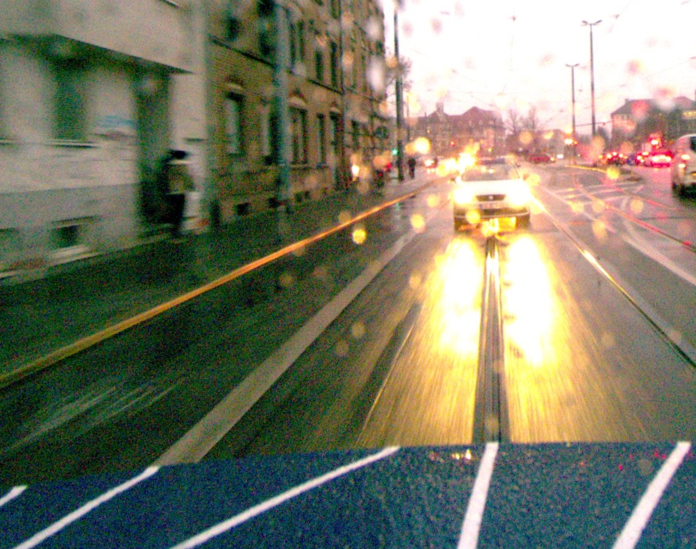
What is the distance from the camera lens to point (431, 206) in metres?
19.1

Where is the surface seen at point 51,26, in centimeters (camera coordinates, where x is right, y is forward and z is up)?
(-406, 886, 359)

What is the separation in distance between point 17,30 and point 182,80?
4411 mm

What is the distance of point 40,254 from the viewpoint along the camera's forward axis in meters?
10.0

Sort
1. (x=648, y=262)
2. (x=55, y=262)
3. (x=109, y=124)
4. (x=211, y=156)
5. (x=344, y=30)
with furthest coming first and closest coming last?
1. (x=344, y=30)
2. (x=211, y=156)
3. (x=109, y=124)
4. (x=55, y=262)
5. (x=648, y=262)

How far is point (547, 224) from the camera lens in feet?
40.0

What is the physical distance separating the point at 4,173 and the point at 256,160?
830cm

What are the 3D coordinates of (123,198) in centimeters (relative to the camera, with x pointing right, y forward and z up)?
(-387, 1167, 152)

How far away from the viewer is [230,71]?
50.2 ft

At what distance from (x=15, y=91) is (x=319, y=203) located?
495 inches

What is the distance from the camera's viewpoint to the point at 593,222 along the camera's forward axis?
38.3 feet

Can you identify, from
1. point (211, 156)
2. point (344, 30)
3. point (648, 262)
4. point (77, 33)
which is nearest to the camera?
point (648, 262)

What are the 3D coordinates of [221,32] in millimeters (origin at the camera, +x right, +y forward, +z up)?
(-3072, 14707, 6129)

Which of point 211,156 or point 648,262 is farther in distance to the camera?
point 211,156

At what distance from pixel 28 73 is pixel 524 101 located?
38.6 metres

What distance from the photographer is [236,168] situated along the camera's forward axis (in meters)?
16.5

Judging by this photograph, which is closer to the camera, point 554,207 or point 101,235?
point 101,235

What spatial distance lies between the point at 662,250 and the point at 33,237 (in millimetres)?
9408

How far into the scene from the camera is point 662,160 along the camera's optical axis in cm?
4822

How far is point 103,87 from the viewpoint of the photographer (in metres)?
10.9

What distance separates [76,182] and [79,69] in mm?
1910

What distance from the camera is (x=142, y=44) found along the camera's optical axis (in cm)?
1075
